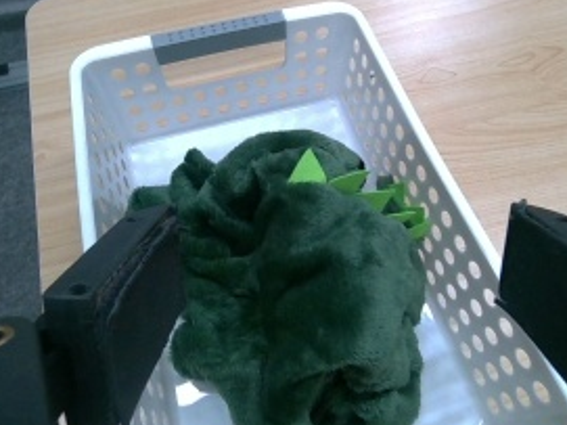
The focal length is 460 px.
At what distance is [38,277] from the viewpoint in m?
0.906

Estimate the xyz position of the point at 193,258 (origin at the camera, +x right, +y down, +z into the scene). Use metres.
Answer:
(-0.048, 0.025, 0.247)

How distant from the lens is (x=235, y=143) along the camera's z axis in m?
0.316

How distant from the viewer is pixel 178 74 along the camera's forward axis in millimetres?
344

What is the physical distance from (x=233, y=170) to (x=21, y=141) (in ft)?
3.322

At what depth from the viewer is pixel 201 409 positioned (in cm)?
24.0

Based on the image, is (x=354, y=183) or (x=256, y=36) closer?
(x=354, y=183)

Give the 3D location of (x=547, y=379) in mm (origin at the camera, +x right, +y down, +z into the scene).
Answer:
(106, 67, 179)

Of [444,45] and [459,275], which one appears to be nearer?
[459,275]

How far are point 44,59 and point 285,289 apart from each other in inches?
11.61

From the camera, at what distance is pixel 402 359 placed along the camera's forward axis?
0.682 feet

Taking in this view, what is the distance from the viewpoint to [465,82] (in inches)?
13.62

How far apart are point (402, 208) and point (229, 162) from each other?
0.098 metres

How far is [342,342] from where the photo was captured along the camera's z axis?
166 millimetres

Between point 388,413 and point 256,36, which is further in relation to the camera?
point 256,36

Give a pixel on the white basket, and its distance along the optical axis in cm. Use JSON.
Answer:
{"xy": [111, 101], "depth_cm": 27.8}

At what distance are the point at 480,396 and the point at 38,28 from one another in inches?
16.43

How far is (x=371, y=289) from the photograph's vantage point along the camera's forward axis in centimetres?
17.5
